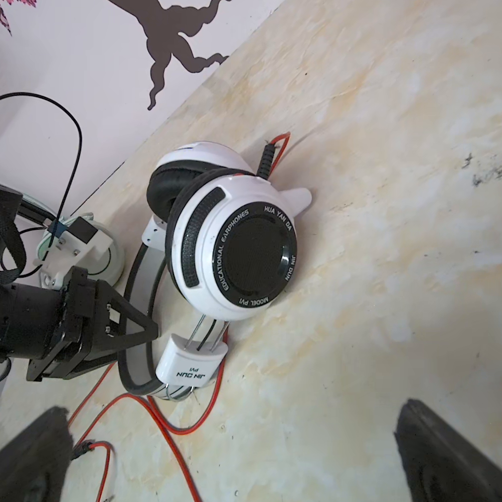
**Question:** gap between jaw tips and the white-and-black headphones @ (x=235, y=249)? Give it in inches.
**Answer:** Estimated at 4.9 inches.

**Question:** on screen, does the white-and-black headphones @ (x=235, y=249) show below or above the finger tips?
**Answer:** In the 2D image, the white-and-black headphones @ (x=235, y=249) is above the finger tips.

